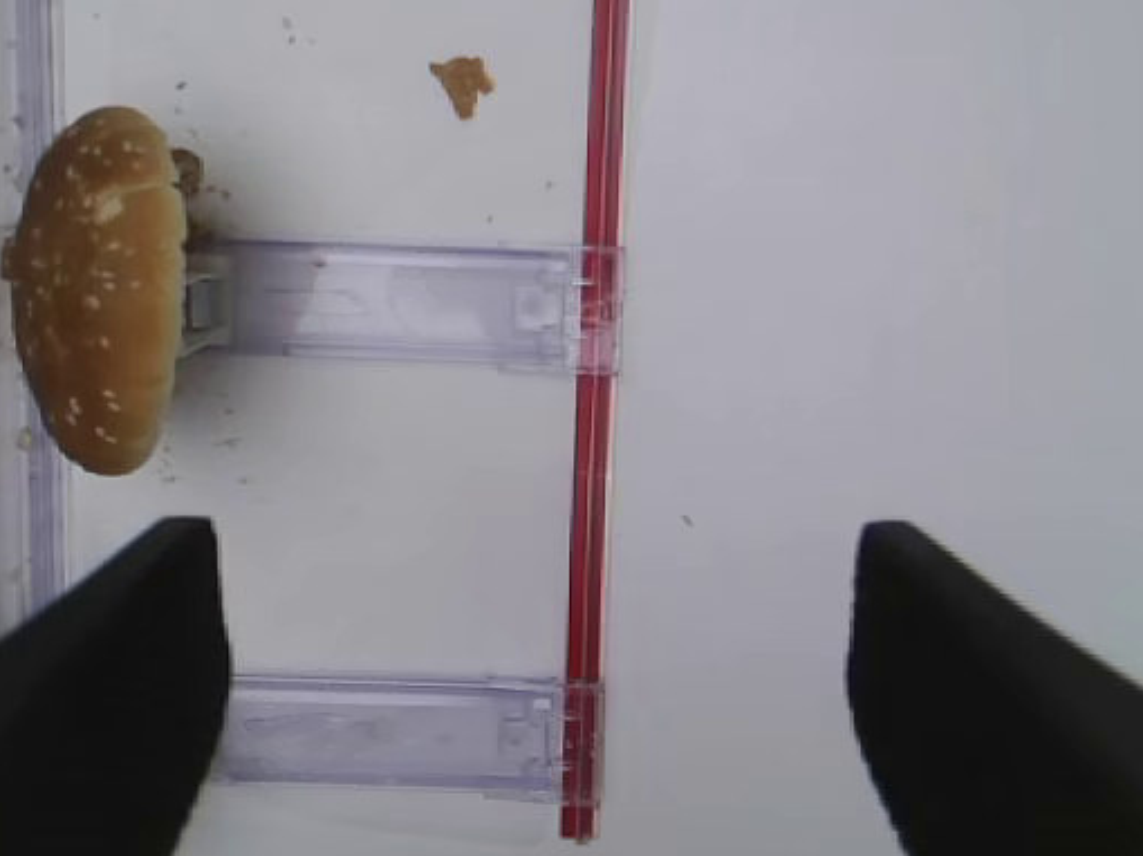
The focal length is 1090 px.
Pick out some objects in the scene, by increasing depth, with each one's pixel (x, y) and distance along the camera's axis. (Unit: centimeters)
- sesame burger bun: [93, 263], 24.1 cm
- brown crumb: [465, 79], 31.5 cm
- clear plastic rail: [503, 308], 32.3 cm
- clear plastic rail: [496, 738], 34.1 cm

